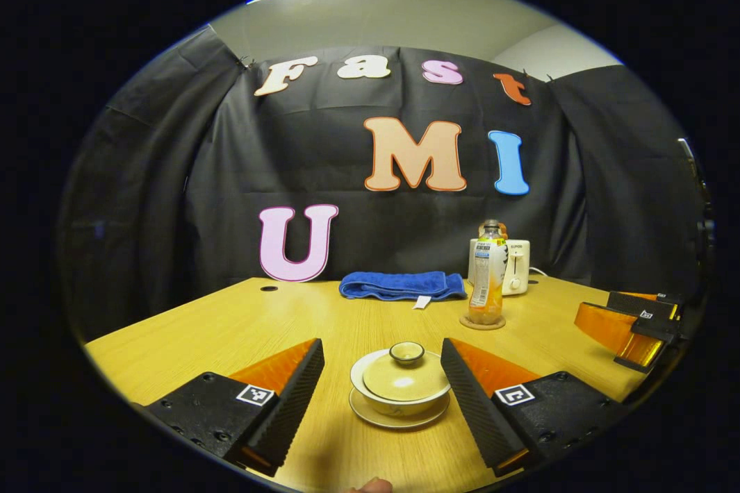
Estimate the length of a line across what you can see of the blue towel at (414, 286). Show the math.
Actual size ≈ 32.4 cm
Endpoints: (340, 286), (463, 286)
Apparent size = 463 - 340 = 123 px
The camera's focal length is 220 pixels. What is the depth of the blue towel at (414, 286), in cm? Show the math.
Depth = focal length × actual size / apparent size = 220 × 32.4 / 123 = 58.0 cm
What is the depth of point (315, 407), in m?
0.148
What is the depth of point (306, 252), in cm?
72.2
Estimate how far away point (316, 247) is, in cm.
71.1
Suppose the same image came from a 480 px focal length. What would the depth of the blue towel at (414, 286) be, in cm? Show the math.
Depth = focal length × actual size / apparent size = 480 × 32.4 / 123 = 126.4 cm
